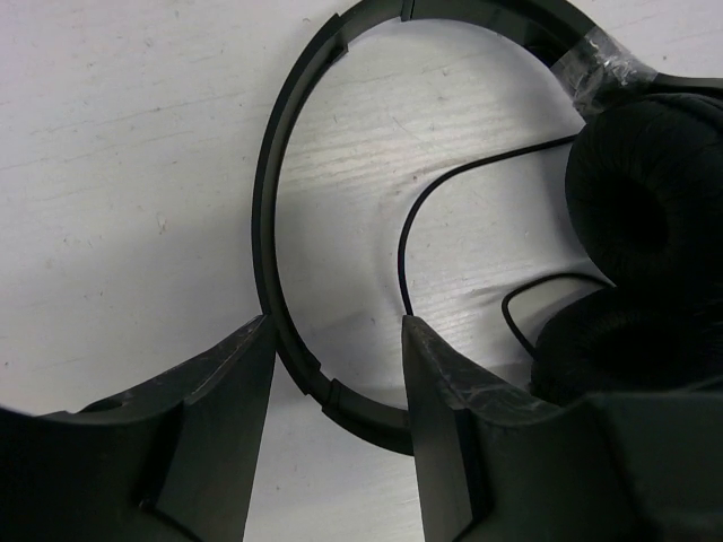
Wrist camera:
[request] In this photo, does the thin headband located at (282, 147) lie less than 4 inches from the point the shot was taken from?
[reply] Nope
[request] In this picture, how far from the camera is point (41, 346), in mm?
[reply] ~172 millimetres
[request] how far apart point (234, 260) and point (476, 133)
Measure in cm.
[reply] ~10.6 centimetres
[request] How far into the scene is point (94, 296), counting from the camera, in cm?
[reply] ~17.1 centimetres
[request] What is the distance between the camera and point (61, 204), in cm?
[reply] ~16.5 centimetres
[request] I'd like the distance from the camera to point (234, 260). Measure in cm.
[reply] ~17.3 centimetres
